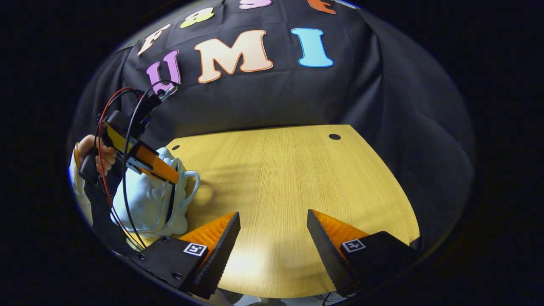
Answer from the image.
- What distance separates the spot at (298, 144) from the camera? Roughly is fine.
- 56 cm.
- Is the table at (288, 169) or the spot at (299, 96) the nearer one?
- The table at (288, 169).
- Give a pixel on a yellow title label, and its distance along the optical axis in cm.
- This photo doesn't show any yellow title label.
